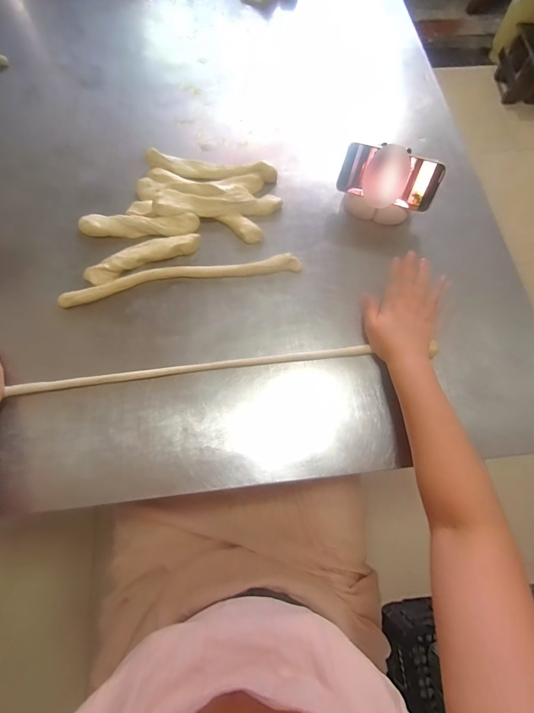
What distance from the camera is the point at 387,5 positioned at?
0.85m

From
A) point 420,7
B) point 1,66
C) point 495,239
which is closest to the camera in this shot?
point 495,239

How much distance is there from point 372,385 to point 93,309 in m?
0.44

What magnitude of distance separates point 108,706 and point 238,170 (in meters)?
0.68

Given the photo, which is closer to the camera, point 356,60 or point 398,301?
point 398,301

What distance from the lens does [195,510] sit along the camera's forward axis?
59.6 cm

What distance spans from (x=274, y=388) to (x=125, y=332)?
24.2cm

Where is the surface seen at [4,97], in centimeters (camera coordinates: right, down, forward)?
(-50.8, -50.1, 66.0)

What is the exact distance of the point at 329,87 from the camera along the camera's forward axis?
73.0 centimetres

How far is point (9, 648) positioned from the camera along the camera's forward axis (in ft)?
3.17

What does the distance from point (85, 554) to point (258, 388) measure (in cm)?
108.3

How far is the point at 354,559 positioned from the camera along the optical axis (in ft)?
1.81

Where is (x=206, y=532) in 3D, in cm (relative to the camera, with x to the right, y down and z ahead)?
(-10.0, 29.2, 56.7)

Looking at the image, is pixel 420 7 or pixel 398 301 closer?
pixel 398 301

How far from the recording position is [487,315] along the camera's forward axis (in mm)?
535

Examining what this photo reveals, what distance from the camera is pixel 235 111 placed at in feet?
2.25

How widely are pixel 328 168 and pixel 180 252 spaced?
1.059 ft

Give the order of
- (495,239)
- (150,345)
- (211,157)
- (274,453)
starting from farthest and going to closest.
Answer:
(211,157)
(495,239)
(150,345)
(274,453)

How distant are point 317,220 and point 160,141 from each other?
341mm

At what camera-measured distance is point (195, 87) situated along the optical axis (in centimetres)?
71.8

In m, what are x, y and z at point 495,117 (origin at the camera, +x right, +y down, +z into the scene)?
(1.154, -1.204, 1.722)

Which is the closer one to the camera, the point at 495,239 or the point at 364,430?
the point at 364,430

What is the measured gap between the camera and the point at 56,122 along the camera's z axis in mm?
637
